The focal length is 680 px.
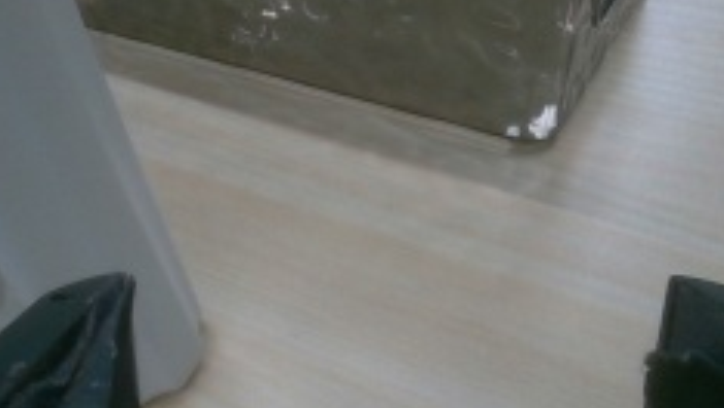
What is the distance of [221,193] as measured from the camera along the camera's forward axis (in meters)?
0.25

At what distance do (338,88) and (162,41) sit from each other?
0.315 feet

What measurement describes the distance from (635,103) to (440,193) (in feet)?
0.30

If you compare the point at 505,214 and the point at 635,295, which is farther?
the point at 505,214

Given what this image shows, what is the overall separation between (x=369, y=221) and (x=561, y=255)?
0.06 meters

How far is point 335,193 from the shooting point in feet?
0.80

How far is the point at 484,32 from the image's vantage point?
9.06 inches

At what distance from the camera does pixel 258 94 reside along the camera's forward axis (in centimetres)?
29.1

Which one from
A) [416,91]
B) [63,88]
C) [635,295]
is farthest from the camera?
[416,91]

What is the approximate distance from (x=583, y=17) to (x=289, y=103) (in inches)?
4.71

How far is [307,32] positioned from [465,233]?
0.10 meters

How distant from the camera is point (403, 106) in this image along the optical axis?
270 millimetres

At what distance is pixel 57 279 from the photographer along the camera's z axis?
127 mm

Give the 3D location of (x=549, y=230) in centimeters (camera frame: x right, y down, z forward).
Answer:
(6.1, 0.9, 22.4)

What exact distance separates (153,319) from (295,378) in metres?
0.05

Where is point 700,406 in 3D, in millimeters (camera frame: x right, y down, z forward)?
(42, 25, 83)

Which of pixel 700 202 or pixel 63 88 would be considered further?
pixel 700 202

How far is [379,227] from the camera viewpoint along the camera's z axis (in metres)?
0.23

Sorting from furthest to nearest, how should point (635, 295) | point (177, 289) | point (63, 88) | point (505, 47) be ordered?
point (505, 47), point (635, 295), point (177, 289), point (63, 88)

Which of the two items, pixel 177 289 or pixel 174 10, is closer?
pixel 177 289

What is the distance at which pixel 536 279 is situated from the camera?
210 mm

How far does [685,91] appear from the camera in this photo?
0.907 feet

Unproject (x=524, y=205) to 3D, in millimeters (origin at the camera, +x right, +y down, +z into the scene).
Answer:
(55, 1, 234)
